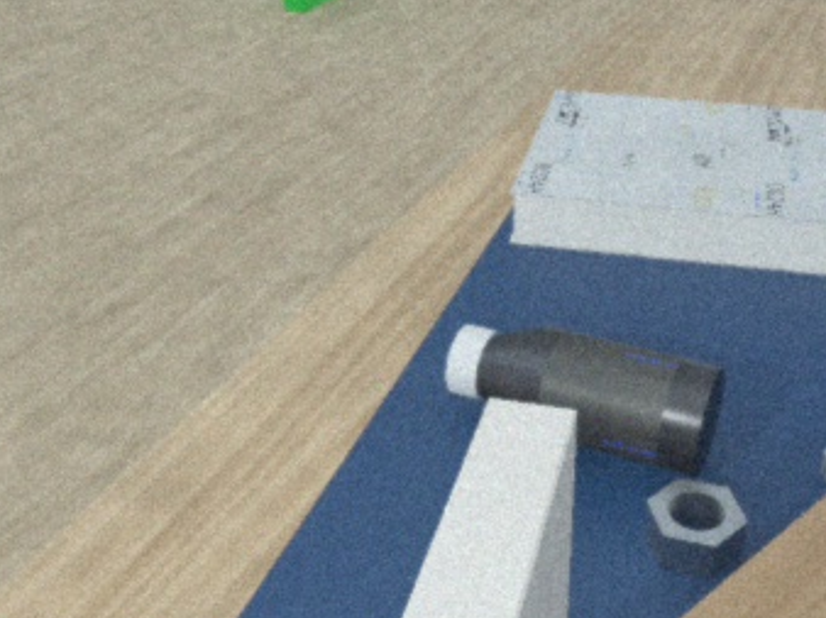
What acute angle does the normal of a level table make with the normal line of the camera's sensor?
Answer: 58°
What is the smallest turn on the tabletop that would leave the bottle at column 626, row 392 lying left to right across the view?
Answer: 28°
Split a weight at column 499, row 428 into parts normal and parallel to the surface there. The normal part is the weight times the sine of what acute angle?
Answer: 90°
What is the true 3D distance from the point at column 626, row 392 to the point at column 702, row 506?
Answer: 5cm
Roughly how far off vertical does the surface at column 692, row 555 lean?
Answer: 1°
